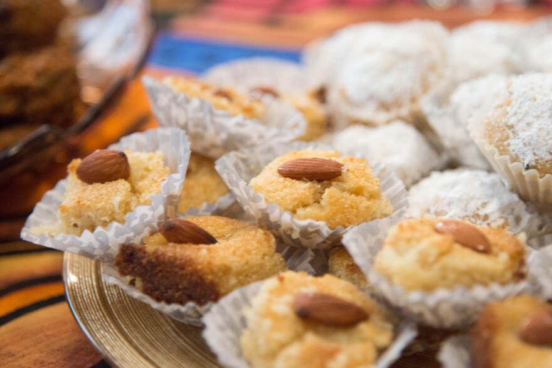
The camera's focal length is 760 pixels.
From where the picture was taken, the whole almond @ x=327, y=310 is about 8.0in away.
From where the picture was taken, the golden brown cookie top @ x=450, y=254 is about 8.1in away.
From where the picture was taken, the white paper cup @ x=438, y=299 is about 7.9in away.
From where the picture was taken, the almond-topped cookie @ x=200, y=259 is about 8.7in away.
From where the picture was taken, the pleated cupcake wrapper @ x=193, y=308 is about 8.8in away.
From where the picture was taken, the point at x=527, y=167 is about 10.1in away.
